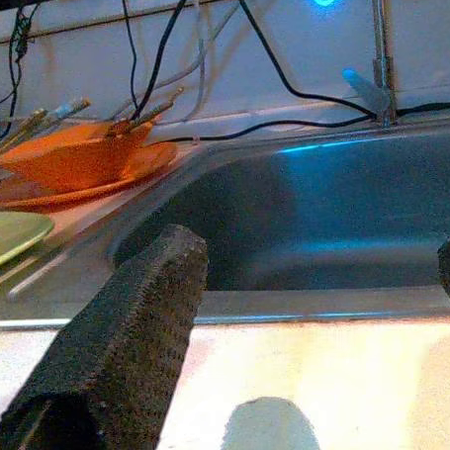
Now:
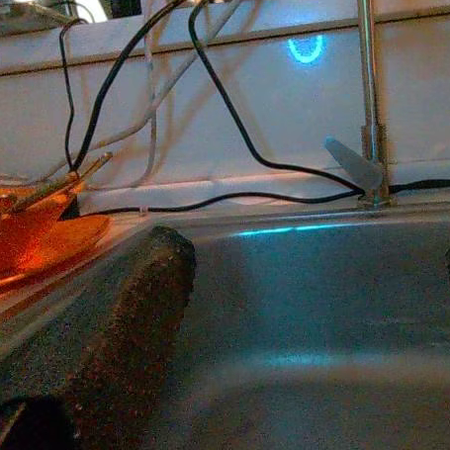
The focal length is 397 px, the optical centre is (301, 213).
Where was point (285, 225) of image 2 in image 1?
[313, 144]
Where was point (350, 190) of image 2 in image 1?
[365, 115]
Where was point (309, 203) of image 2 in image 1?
[332, 127]
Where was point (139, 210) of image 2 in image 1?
[193, 139]
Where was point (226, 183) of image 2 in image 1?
[262, 114]
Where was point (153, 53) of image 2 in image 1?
[200, 3]
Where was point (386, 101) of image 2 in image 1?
[394, 37]
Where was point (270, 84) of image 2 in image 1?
[296, 27]
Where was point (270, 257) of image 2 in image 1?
[302, 168]
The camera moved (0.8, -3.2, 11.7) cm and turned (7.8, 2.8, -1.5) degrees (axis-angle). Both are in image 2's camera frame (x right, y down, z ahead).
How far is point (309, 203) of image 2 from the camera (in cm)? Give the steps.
Match in image 1: (332, 127)
Lens distortion: small
With the camera's turn undone = (332, 127) rotated by (-7.8, -2.8, 1.5) degrees = (314, 183)
Parallax in y = 183 - 203 = -20 px
Pixels from centre = 183 - 213 = -30 px
Depth = (focal length * move down - pixels from centre * move ahead) / parallax = (397 * (-3.2) - (-30) * 11.7) / (-20) = (-1270.4 - (-351)) / (-20) = -919.4 / (-20) = 46.0 cm
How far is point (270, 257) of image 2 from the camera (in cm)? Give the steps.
Match in image 1: (302, 168)
Lens distortion: small
With the camera's turn undone = (302, 168) rotated by (-7.8, -2.8, 1.5) degrees = (283, 222)
Parallax in y = 222 - 257 = -35 px
Pixels from centre = 222 - 213 = 9 px
Depth = (focal length * move down - pixels from centre * move ahead) / parallax = (397 * (-3.2) - 9 * 11.7) / (-35) = (-1270.4 - 105.3) / (-35) = -1375.7 / (-35) = 39.3 cm
